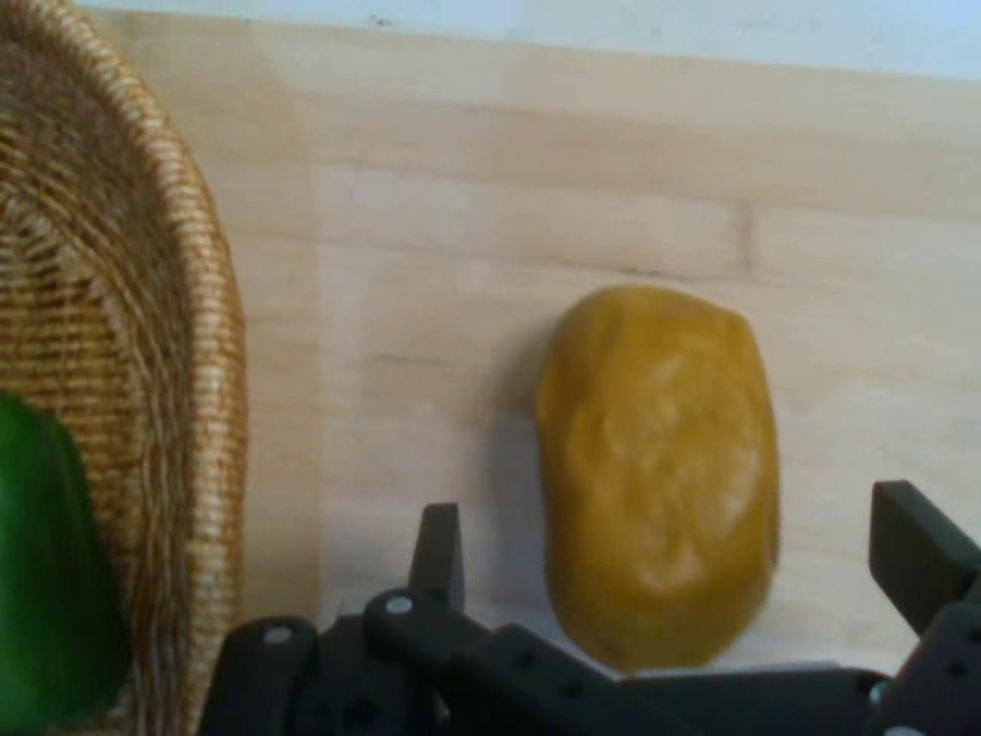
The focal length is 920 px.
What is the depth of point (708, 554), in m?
0.207
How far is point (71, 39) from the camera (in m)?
0.204
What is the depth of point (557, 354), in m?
0.233
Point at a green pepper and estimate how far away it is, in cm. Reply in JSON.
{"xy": [48, 600], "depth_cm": 19.6}
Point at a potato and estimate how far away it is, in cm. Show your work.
Position in the image: (661, 459)
Endpoints: (543, 485), (777, 469)
Size in pixels = sqrt((777 - 543)**2 + (485 - 469)**2) = 235 px
Actual size ~ 5.5 cm
Distance from the camera = focal length * actual size / size in pixels = 920 * 5.5 / 235 = 21.5 cm
